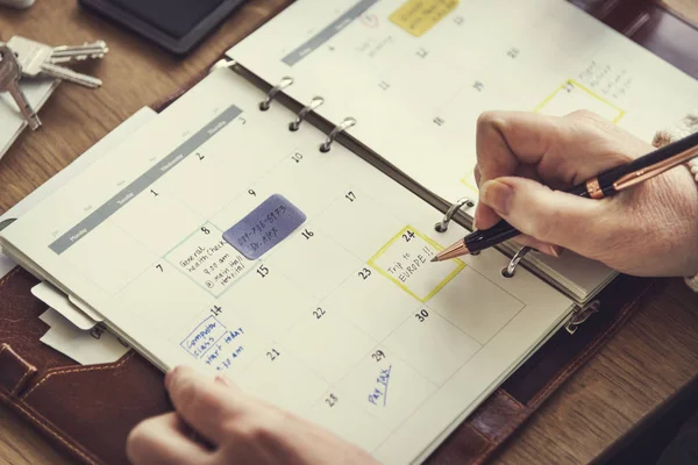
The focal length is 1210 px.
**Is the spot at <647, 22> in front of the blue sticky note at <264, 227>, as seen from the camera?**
No

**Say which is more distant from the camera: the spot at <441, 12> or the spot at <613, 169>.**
spot at <441, 12>

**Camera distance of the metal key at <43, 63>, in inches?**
18.5

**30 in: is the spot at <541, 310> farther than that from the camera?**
No

